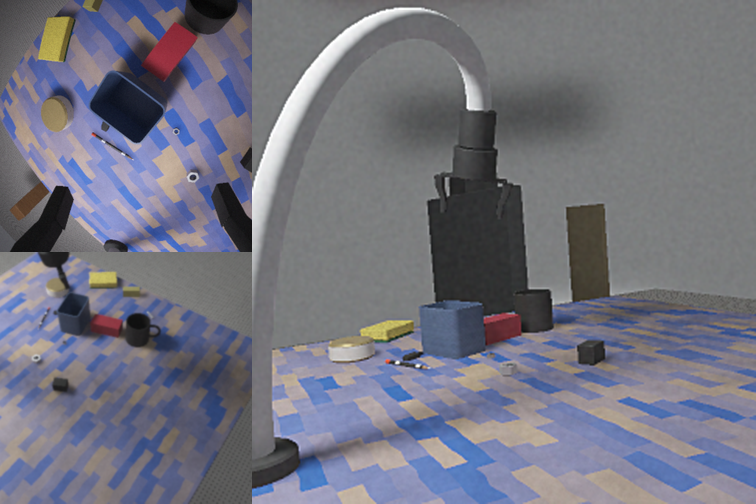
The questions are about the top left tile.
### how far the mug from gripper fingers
35.7 cm

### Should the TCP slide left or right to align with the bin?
Left

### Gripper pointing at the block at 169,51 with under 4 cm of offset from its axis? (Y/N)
N

